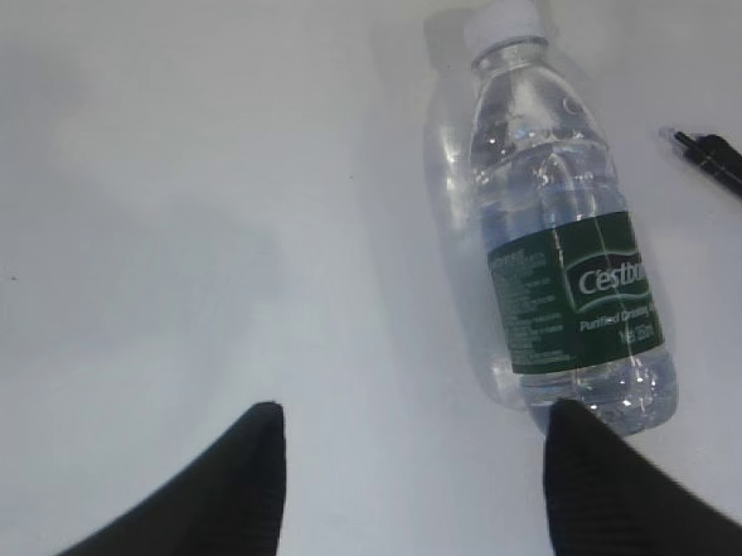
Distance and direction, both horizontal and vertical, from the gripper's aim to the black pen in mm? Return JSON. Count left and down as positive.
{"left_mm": -135, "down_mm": -26}
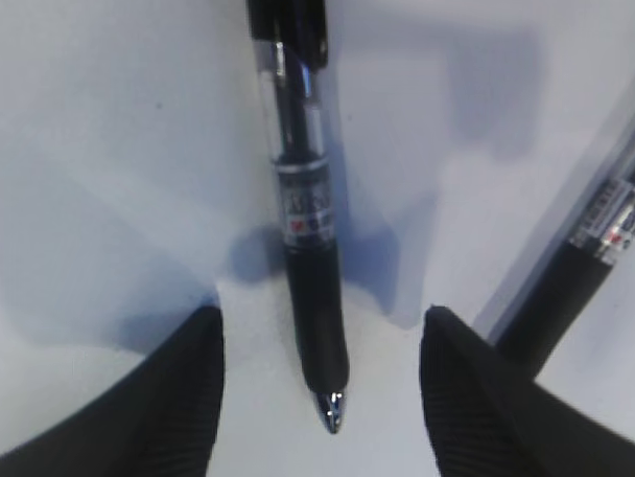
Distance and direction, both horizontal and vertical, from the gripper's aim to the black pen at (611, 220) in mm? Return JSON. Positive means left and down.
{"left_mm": -69, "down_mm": -26}
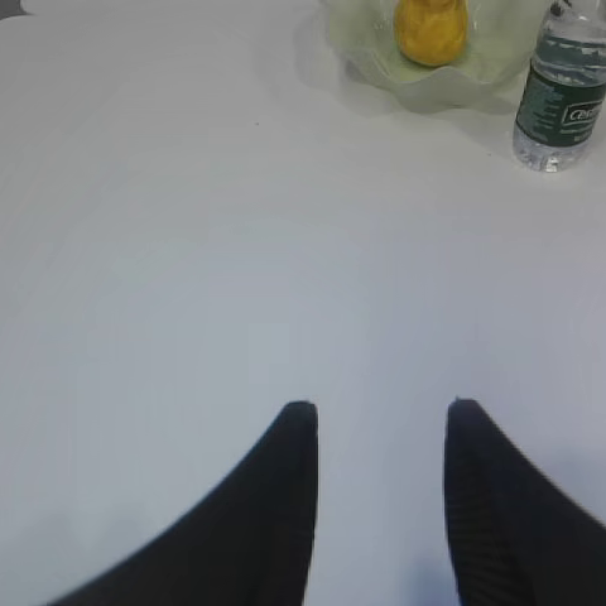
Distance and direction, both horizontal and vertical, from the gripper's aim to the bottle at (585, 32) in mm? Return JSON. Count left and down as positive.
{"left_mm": -136, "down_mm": -79}
